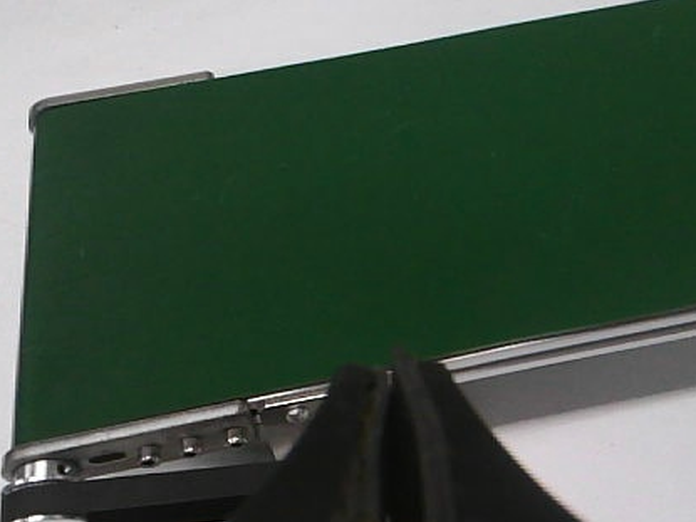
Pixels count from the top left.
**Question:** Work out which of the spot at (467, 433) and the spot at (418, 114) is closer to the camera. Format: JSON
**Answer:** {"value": "spot at (467, 433)"}

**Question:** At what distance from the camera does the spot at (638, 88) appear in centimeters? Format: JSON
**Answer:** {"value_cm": 33.4}

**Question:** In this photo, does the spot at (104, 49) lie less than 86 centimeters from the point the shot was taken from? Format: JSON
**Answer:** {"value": true}

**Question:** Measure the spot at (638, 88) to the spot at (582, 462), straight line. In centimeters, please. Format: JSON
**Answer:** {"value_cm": 15.3}

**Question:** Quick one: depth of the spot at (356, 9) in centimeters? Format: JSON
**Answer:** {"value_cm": 47.6}

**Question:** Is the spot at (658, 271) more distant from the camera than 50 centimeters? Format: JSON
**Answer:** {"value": false}

